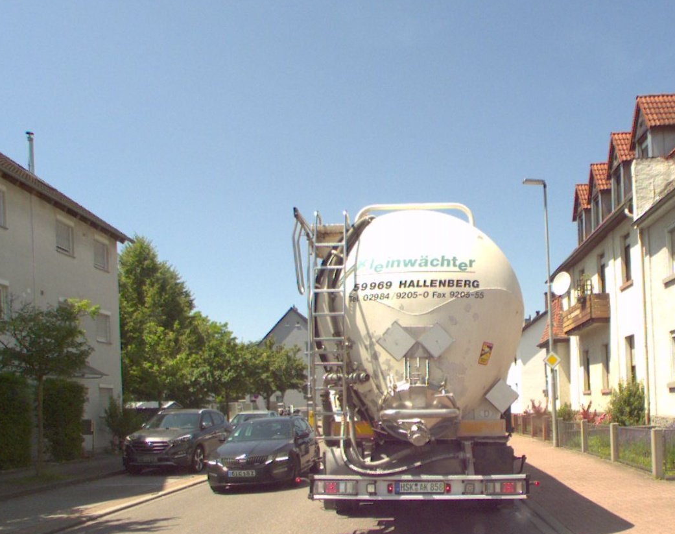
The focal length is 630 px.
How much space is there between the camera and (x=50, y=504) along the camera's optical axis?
11.3 m

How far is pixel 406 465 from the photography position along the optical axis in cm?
686

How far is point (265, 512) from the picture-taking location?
30.3ft

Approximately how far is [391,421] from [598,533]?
273 cm

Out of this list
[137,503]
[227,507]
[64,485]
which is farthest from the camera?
[64,485]

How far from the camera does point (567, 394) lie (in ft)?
92.7

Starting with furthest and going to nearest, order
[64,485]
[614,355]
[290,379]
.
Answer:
1. [290,379]
2. [614,355]
3. [64,485]

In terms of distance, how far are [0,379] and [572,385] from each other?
2253 centimetres

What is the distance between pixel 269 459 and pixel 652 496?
7189mm

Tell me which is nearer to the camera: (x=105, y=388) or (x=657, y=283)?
(x=657, y=283)

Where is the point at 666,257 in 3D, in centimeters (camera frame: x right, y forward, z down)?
(941, 1738, -30)

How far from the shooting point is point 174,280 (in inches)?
1875

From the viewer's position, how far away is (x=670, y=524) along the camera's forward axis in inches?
259

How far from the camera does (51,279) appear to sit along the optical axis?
72.2 feet

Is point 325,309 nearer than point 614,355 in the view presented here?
Yes

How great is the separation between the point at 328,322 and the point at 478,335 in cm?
169

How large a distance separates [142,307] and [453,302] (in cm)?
4431

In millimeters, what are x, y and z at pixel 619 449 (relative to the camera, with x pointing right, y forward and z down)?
(6234, 12777, 3883)

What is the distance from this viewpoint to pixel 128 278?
151 ft

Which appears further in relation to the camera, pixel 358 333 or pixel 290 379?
pixel 290 379

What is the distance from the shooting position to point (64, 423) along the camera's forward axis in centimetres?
1895

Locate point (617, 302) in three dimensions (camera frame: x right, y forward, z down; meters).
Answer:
(9.98, 21.53, 1.16)

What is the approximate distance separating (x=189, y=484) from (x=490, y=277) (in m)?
9.66
